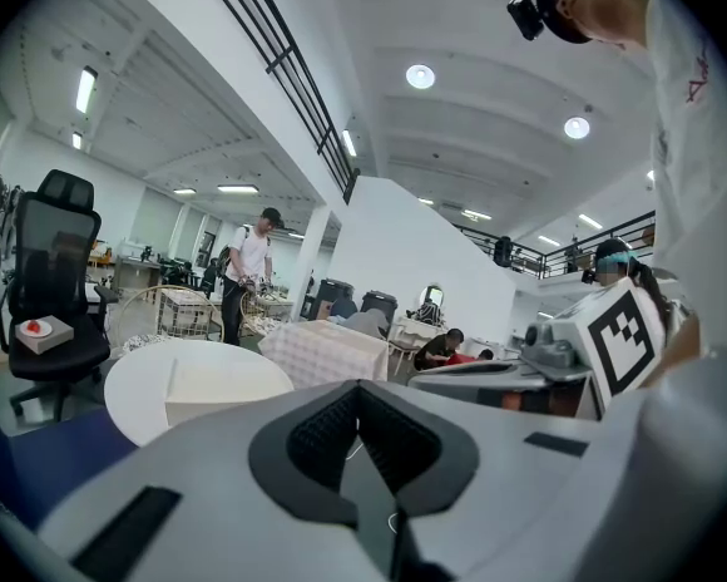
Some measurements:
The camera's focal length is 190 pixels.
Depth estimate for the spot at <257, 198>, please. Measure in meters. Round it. 4.1
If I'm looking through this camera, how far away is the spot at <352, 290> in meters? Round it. 3.6
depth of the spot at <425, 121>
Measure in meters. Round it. 4.0
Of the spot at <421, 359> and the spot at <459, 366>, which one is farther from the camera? spot at <421, 359>
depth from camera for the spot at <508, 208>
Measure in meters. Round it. 6.0
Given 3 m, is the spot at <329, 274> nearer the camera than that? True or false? False
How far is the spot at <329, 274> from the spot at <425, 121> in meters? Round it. 4.9
